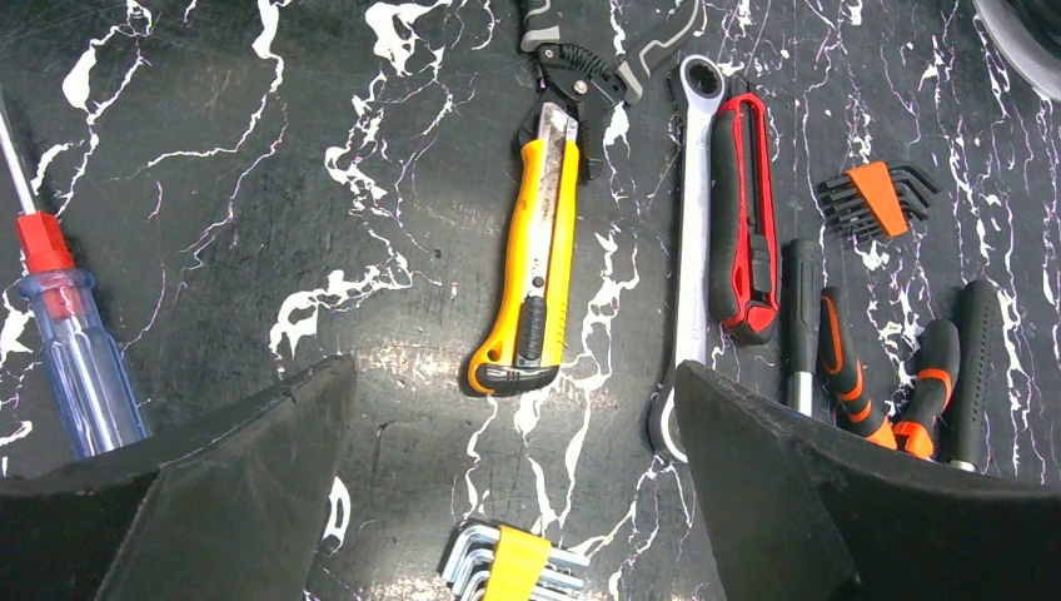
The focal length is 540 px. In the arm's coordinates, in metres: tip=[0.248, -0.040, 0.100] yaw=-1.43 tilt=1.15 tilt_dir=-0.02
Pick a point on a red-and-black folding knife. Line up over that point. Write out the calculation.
Red-and-black folding knife: at (741, 226)
Where the gripper would land: (441, 395)
Gap right in the image ~ 0.154 m
Gap up in the image ~ 0.092 m
Image right, in the arm's axes = (cos(yaw), sin(yaw)) = (cos(-1.43), sin(-1.43)) = (0.140, -0.990)
Image up, in the arm's axes = (-sin(yaw), cos(yaw)) = (0.990, 0.140)
Move = gap right * image right + gap up * image up = 0.154 * (0.140, -0.990) + 0.092 * (0.990, 0.140) = (0.113, -0.140) m
Target = tip + move = (0.248, -0.040) + (0.113, -0.140) = (0.361, -0.180) m
Length of the move = sqrt(0.113**2 + (-0.140)**2) = 0.180 m
Already lined up (within 0.02 m)? 0.180 >= 0.02, so no
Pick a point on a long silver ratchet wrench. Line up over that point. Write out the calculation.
Long silver ratchet wrench: at (691, 251)
Where the gripper would land: (441, 395)
Gap right in the image ~ 0.129 m
Gap up in the image ~ 0.080 m
Image right, in the arm's axes = (cos(yaw), sin(yaw)) = (cos(-1.43), sin(-1.43)) = (0.140, -0.990)
Image up, in the arm's axes = (-sin(yaw), cos(yaw)) = (0.990, 0.140)
Move = gap right * image right + gap up * image up = 0.129 * (0.140, -0.990) + 0.080 * (0.990, 0.140) = (0.097, -0.117) m
Target = tip + move = (0.248, -0.040) + (0.097, -0.117) = (0.345, -0.157) m
Length of the move = sqrt(0.097**2 + (-0.117)**2) = 0.152 m
Already lined up (within 0.02 m)? 0.152 >= 0.02, so no
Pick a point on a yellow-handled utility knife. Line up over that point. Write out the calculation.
Yellow-handled utility knife: at (532, 269)
Where the gripper would land: (441, 395)
Gap right in the image ~ 0.035 m
Gap up in the image ~ 0.056 m
Image right, in the arm's axes = (cos(yaw), sin(yaw)) = (cos(-1.43), sin(-1.43)) = (0.140, -0.990)
Image up, in the arm's axes = (-sin(yaw), cos(yaw)) = (0.990, 0.140)
Move = gap right * image right + gap up * image up = 0.035 * (0.140, -0.990) + 0.056 * (0.990, 0.140) = (0.060, -0.027) m
Target = tip + move = (0.248, -0.040) + (0.060, -0.027) = (0.308, -0.067) m
Length of the move = sqrt(0.060**2 + (-0.027)**2) = 0.066 m
Already lined up (within 0.02 m)? 0.066 >= 0.02, so no
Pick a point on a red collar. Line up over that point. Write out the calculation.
Red collar: at (46, 244)
Where the gripper would land: (441, 395)
Gap right in the image ~ -0.141 m
Gap up in the image ~ 0.045 m
Image right, in the arm's axes = (cos(yaw), sin(yaw)) = (cos(-1.43), sin(-1.43)) = (0.140, -0.990)
Image up, in the arm's axes = (-sin(yaw), cos(yaw)) = (0.990, 0.140)
Move = gap right * image right + gap up * image up = -0.141 * (0.140, -0.990) + 0.045 * (0.990, 0.140) = (0.025, 0.146) m
Target = tip + move = (0.248, -0.040) + (0.025, 0.146) = (0.273, 0.106) m
Length of the move = sqrt(0.025**2 + 0.146**2) = 0.148 m
Already lined up (within 0.02 m)? 0.148 >= 0.02, so no
